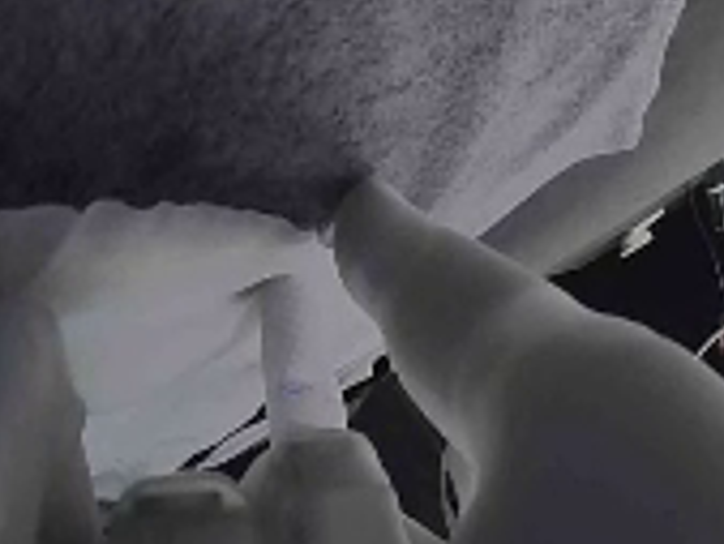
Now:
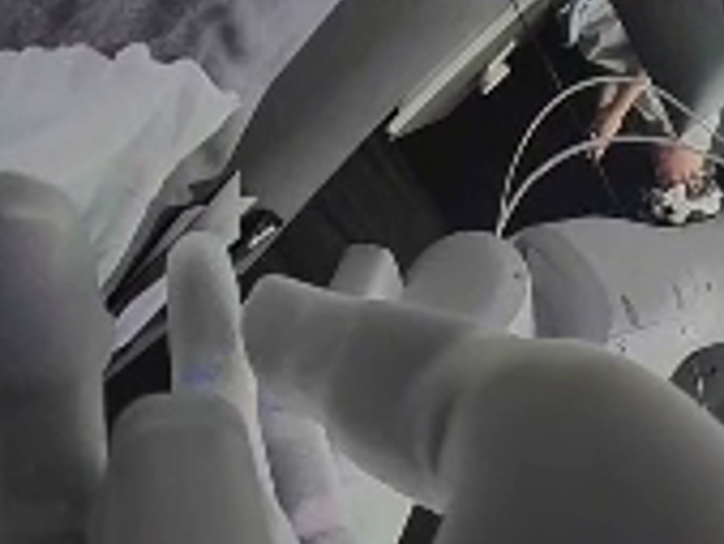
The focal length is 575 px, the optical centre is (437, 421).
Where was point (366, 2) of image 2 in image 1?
[572, 179]
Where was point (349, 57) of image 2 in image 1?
[531, 230]
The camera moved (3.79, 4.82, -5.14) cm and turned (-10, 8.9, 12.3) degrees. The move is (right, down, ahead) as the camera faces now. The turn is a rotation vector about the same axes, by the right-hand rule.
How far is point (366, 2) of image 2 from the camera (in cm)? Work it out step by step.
Same point in image 1: (572, 179)
Lens distortion: too large to triangulate
Estimated depth ≈ 28.1 cm
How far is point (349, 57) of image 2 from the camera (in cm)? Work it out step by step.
Same point in image 1: (531, 230)
Lens distortion: too large to triangulate
Estimated depth ≈ 34.5 cm
